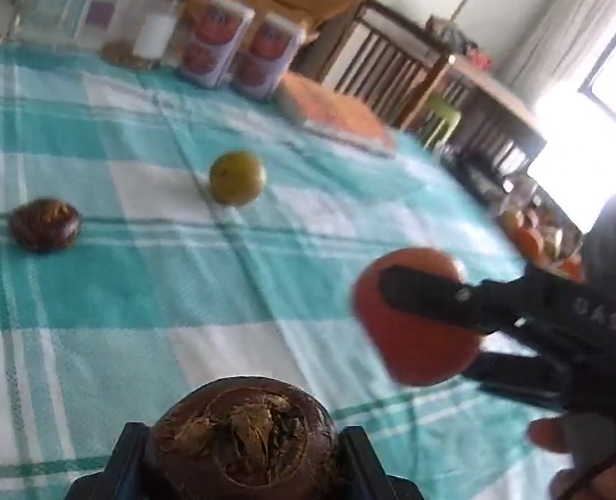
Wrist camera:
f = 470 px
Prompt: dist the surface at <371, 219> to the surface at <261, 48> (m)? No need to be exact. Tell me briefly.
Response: 0.29 meters

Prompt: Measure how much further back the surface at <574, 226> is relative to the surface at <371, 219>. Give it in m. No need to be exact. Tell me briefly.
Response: Close to 0.86 meters.

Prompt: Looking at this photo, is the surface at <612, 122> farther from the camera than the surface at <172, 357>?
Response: yes

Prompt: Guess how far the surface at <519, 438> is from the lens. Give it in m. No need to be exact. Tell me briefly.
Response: Roughly 0.40 meters from the viewpoint.

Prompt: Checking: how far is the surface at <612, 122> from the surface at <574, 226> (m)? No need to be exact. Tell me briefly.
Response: 2.07 meters

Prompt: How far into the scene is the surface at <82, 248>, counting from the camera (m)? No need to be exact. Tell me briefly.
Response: Maybe 0.29 meters.

